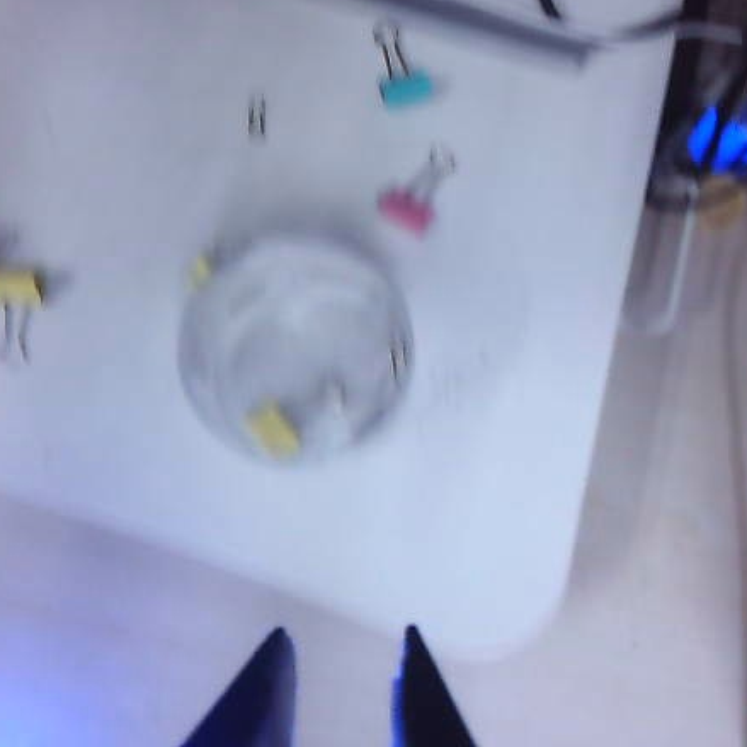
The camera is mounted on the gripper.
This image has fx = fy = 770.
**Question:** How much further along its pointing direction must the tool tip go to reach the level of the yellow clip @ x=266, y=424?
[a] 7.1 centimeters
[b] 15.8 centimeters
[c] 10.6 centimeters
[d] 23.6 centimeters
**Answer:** [d]

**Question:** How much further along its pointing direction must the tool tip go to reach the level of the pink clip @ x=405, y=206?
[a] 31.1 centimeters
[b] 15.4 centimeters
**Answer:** [a]

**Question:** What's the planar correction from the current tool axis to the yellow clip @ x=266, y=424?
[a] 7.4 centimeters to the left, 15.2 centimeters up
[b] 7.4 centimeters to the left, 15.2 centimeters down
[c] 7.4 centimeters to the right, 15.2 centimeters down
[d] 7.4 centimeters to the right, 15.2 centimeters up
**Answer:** [b]

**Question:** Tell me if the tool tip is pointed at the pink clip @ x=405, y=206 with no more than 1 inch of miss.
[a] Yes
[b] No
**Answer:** [b]

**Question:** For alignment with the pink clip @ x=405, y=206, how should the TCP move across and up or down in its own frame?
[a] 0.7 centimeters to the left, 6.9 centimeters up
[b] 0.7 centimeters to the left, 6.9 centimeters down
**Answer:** [b]

